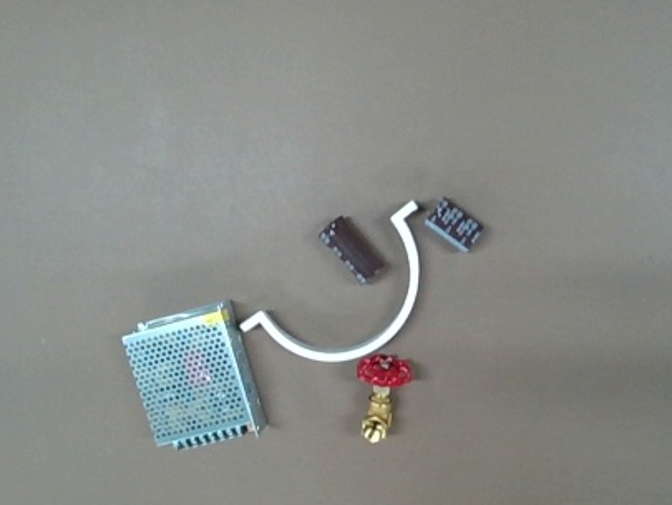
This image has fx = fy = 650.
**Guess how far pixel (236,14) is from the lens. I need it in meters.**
Around 0.605 meters.

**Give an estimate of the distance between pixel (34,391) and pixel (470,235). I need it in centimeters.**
I'd say 46.0 centimeters.

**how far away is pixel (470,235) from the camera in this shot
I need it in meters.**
That's 0.570 meters.

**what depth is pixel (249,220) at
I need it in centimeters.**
Depth: 61.6 centimeters.

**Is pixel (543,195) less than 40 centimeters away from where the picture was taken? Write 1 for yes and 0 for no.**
0

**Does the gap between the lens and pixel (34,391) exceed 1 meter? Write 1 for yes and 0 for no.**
0

